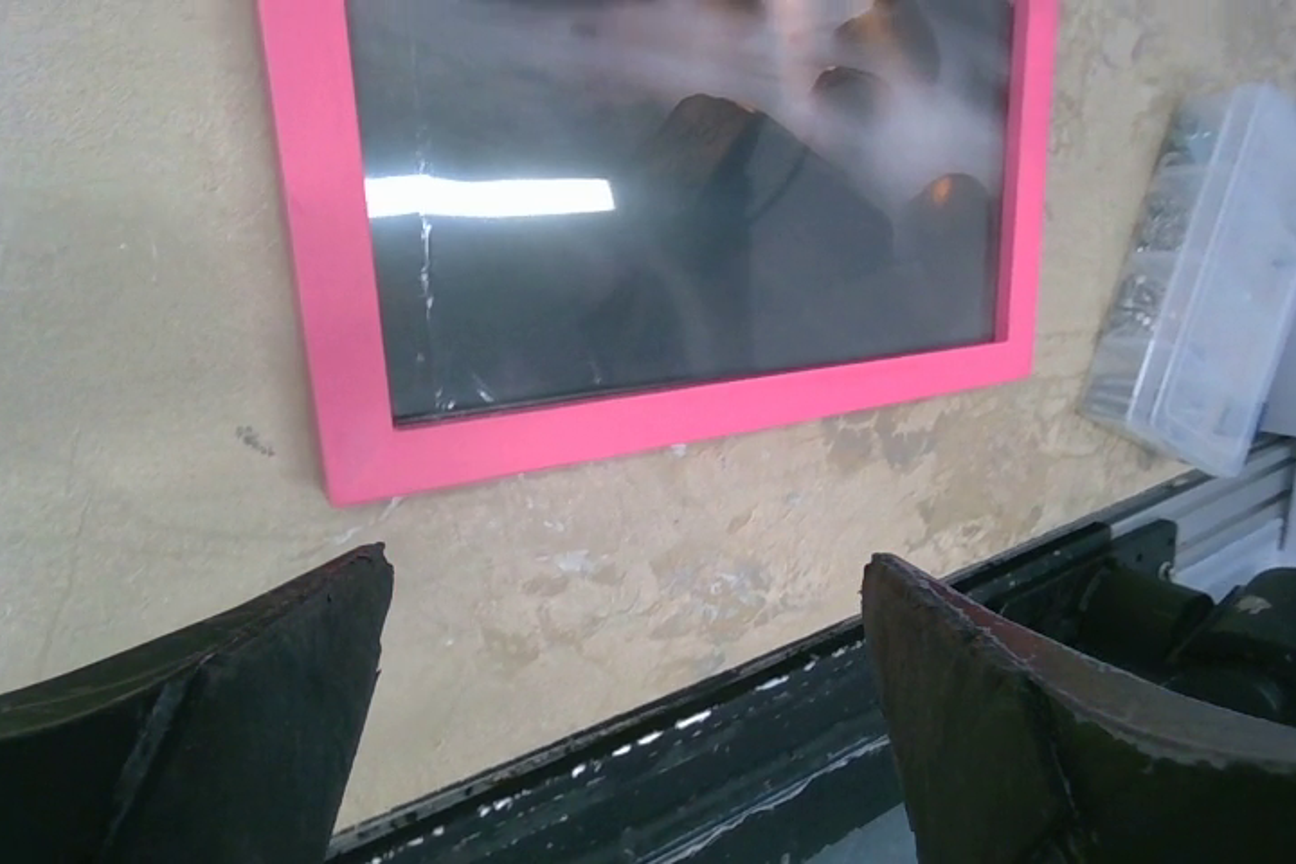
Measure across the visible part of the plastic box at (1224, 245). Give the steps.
Physical size ≈ 20.8 cm
Opposite edges: (1155, 447), (1279, 90)
Size in the image = √((1279 − 1155)² + (447 − 90)²) = 378 px
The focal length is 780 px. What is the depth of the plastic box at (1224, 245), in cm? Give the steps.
Depth = focal length × physical size ÷ size in the image = 780 × 20.8 ÷ 378 = 42.9 cm
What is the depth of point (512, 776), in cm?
29.9
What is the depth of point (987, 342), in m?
0.389
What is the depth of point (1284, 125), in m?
0.432
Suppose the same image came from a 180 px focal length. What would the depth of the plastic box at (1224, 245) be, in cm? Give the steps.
Depth = focal length × physical size ÷ size in the image = 180 × 20.8 ÷ 378 = 9.9 cm
